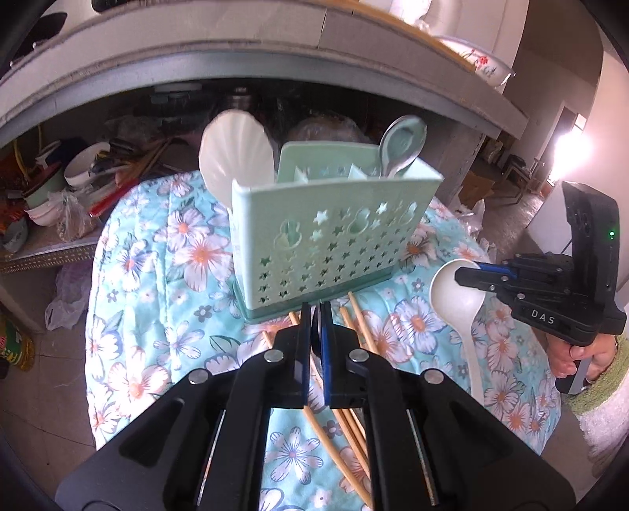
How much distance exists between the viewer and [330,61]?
24.6cm

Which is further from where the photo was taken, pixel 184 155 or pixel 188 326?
pixel 184 155

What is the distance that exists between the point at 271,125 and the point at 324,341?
63.9 cm

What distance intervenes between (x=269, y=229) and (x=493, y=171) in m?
4.37

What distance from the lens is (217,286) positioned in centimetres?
23.1

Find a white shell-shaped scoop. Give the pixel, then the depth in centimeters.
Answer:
(236, 157), 16.2 centimeters

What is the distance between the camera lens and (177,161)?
0.44 meters

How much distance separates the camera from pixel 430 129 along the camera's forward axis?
506 mm

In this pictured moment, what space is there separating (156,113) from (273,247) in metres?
0.65

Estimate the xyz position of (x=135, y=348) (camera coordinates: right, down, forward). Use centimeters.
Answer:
(-16.2, 8.8, 15.8)

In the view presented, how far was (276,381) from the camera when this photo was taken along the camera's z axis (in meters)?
0.07

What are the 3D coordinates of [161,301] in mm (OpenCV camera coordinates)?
(-151, 51, 197)

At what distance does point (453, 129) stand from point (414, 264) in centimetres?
37.4

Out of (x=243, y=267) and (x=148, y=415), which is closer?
(x=148, y=415)

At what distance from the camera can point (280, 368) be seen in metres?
0.08

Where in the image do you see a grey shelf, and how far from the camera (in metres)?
(275, 67), 0.247 metres

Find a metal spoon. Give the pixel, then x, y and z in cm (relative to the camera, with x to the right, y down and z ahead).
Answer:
(401, 146), at (8.4, -10.2, 21.2)

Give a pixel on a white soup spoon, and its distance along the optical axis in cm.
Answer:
(452,303), 20.8 cm

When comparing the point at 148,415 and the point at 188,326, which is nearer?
the point at 148,415

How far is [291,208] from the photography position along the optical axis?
0.468ft

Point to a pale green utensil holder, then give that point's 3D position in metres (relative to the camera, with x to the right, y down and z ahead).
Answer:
(334,244), at (0.015, -0.005, 0.193)

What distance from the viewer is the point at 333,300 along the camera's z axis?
0.25 meters
